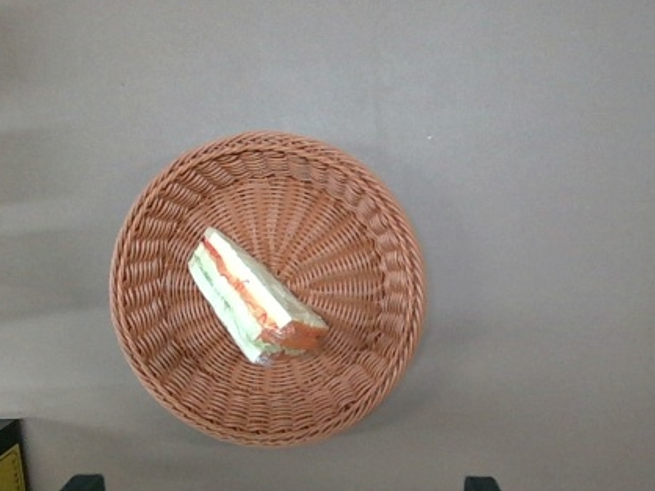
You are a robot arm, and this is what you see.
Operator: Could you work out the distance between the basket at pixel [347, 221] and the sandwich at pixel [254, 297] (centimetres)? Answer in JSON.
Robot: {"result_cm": 13}
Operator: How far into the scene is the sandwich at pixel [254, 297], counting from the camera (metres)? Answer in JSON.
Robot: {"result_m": 0.51}
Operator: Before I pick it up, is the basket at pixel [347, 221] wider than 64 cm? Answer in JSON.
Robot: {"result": false}
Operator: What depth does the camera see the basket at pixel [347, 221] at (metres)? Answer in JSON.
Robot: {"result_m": 0.59}
